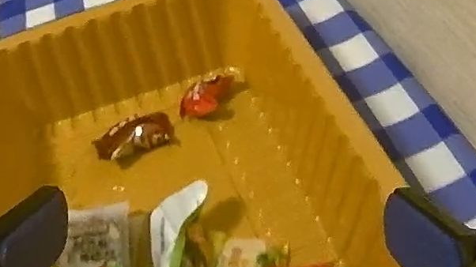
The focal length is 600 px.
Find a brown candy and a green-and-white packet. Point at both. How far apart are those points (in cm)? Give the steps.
Brown candy: at (137, 137), depth ~ 37.6 cm
Green-and-white packet: at (178, 243), depth ~ 29.2 cm
Gap across the image ~ 5.4 cm
Depth gap = 37.6 - 29.2 = 8.4 cm
Distance = sqrt(gap across the image**2 + depth gap**2) = sqrt(5.4**2 + 8.4**2) = 10.0 cm
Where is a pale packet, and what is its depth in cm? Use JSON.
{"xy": [95, 239], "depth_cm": 30.7}
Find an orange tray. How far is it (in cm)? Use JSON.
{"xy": [6, 141], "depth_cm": 36.5}
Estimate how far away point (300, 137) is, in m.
0.340
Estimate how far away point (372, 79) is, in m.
0.400
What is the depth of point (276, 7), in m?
0.371
